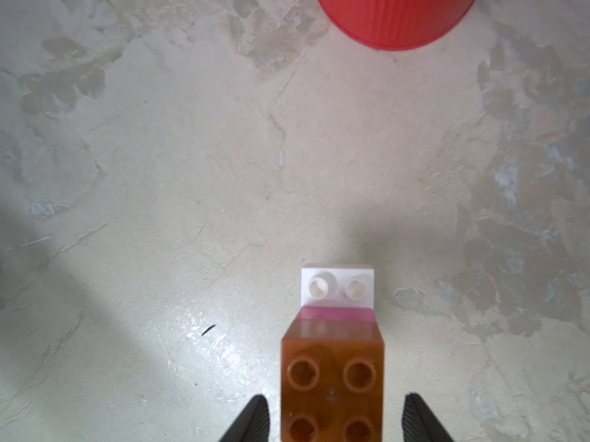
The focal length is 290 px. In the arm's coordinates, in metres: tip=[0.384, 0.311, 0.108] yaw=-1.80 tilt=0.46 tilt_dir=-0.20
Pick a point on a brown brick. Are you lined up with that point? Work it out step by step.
Brown brick: at (332, 387)
Where the gripper would land: (337, 415)
Gap right in the picture ~ -0.002 m
Gap up in the picture ~ 0.012 m
Picture right, in the arm's axes = (cos(yaw), sin(yaw)) = (cos(-1.80), sin(-1.80)) = (-0.227, -0.974)
Picture up, in the arm's axes = (-sin(yaw), cos(yaw)) = (0.974, -0.227)
Move = gap right * picture right + gap up * picture up = -0.002 * (-0.227, -0.974) + 0.012 * (0.974, -0.227) = (0.012, -0.001) m
Target = tip + move = (0.384, 0.311) + (0.012, -0.001) = (0.396, 0.310) m
Distance to move = sqrt(0.012**2 + (-0.001)**2) = 0.012 m
Lined up (within 0.02 m)? 0.012 < 0.02, so yes
